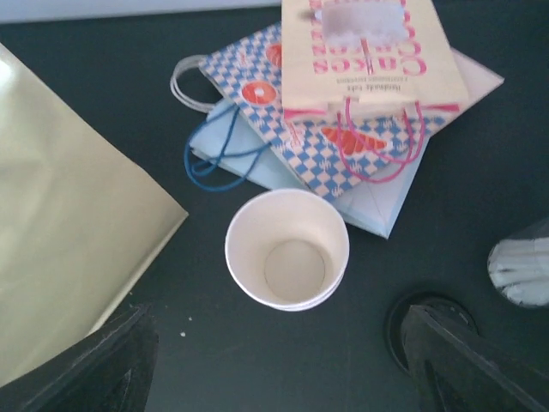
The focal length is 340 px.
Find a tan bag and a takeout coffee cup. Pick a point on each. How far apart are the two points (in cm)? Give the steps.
Tan bag: pixel (383, 79), depth ≈ 38.9 cm
Takeout coffee cup: pixel (286, 240), depth ≈ 34.7 cm
Gap across the image ≈ 21.7 cm
Depth gap = 38.9 - 34.7 = 4.2 cm
Straight-line distance = √(gap across the image² + depth gap²) = √(21.7² + 4.2²) = 22.1 cm
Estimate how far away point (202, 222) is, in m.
0.408
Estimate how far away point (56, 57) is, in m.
0.543
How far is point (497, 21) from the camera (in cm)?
48.7
